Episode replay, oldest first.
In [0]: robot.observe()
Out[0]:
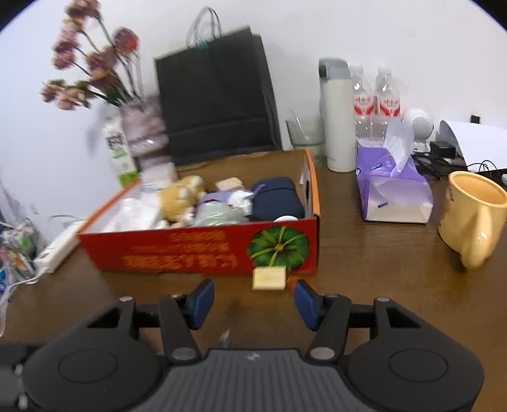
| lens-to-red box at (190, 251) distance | 24.2 cm |
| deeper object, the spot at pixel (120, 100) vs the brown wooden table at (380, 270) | The spot at pixel (120, 100) |
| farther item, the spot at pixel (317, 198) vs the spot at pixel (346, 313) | The spot at pixel (317, 198) |
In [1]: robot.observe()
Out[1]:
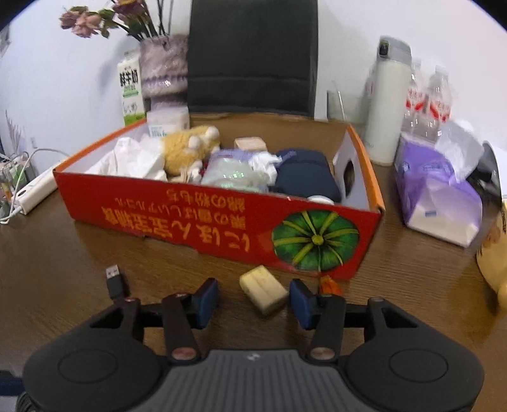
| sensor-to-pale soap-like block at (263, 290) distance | 15.4 cm |
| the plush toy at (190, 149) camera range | 28.0 cm |
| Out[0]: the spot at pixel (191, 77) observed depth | 42.9 cm |
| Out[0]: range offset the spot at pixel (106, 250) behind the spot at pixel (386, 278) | 5.6 cm |
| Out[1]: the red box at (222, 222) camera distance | 16.5 cm |
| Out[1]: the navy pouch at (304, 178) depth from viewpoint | 24.3 cm |
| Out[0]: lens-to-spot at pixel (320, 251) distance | 26.9 cm |
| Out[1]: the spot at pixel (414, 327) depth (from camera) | 6.3 cm |
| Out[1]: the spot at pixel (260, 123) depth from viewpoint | 33.1 cm |
